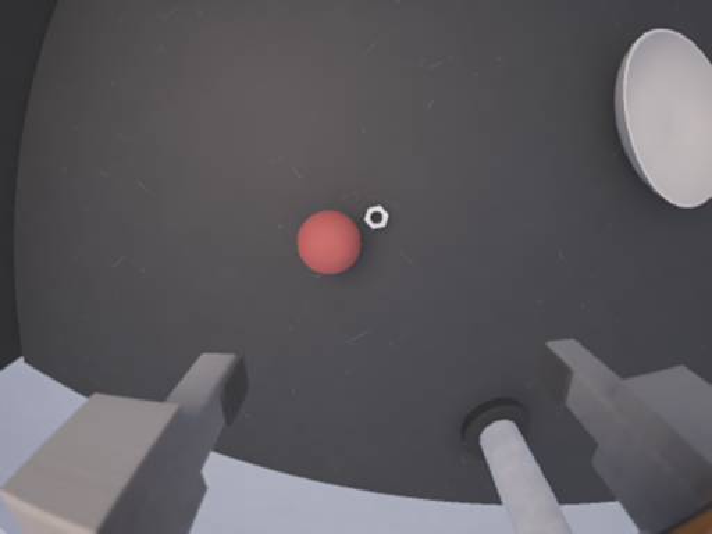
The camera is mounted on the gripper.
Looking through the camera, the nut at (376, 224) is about 13.4 inches away.
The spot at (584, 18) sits 11.3 inches from the camera.
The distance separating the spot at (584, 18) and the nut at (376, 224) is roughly 13.3 inches.
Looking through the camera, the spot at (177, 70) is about 12.3 inches away.
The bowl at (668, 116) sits 12.0 inches from the camera.
